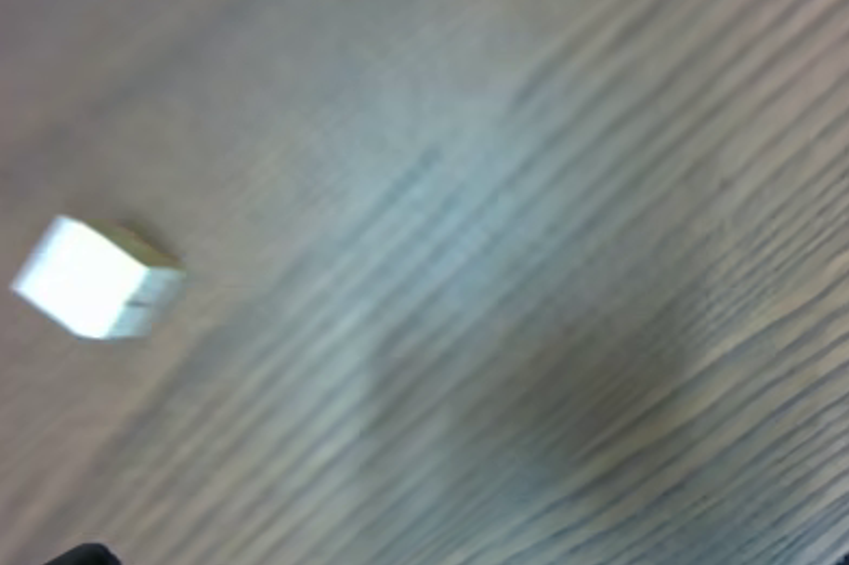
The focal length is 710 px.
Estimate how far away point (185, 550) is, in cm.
26.8
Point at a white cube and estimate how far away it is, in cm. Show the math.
Location: (100, 280)
Opposite edges: (66, 328), (130, 232)
Apparent span = sqrt((130 - 66)**2 + (328 - 232)**2) = 115 px
Real span ~ 3.9 cm
Distance = focal length * real span / apparent span = 710 * 3.9 / 115 = 24.1 cm
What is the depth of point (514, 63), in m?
0.252
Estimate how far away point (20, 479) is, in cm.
26.9
